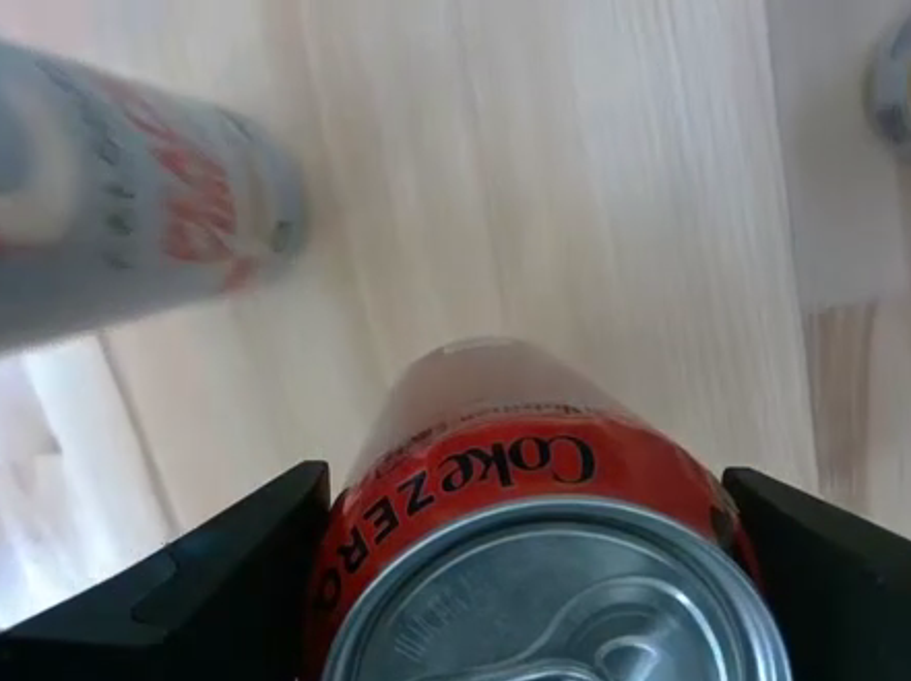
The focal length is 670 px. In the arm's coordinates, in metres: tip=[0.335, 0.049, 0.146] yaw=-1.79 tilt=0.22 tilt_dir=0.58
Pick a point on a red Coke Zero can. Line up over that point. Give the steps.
Red Coke Zero can: pixel (523, 516)
Where the gripper would land: (528, 494)
Gap right in the picture ≈ 0.002 m
Gap up in the picture ≈ 0.011 m (measured parallel to the ground, though from here the point appears below the landing spot)
Picture right, in the arm's axes = (cos(yaw), sin(yaw)) = (cos(-1.79), sin(-1.79)) = (-0.217, -0.976)
Picture up, in the arm's axes = (-sin(yaw), cos(yaw)) = (0.976, -0.217)
Move = gap right × picture right + gap up × picture up = 0.002 × (-0.217, -0.976) + 0.011 × (0.976, -0.217) = (0.010, -0.004) m
Target = tip + move = (0.335, 0.049) + (0.010, -0.004) = (0.345, 0.045) m
Distance to move = √(0.010² + (-0.004)²) = 0.011 m
Lined up already (within 0.02 m)? 0.011 < 0.02, so yes
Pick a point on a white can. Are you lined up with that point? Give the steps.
White can: pixel (27, 207)
Where the gripper would land: (528, 494)
Gap right in the picture ≈ -0.072 m
Gap up in the picture ≈ 0.046 m
Picture right, in the arm's axes = (cos(yaw), sin(yaw)) = (cos(-1.79), sin(-1.79)) = (-0.217, -0.976)
Picture up, in the arm's axes = (-sin(yaw), cos(yaw)) = (0.976, -0.217)
Move = gap right × picture right + gap up × picture up = -0.072 × (-0.217, -0.976) + 0.046 × (0.976, -0.217) = (0.061, 0.060) m
Target = tip + move = (0.335, 0.049) + (0.061, 0.060) = (0.396, 0.109) m
Distance to move = √(0.061² + 0.060²) = 0.086 m
Lined up (within 0.02 m)? 0.086 ≥ 0.02, so no
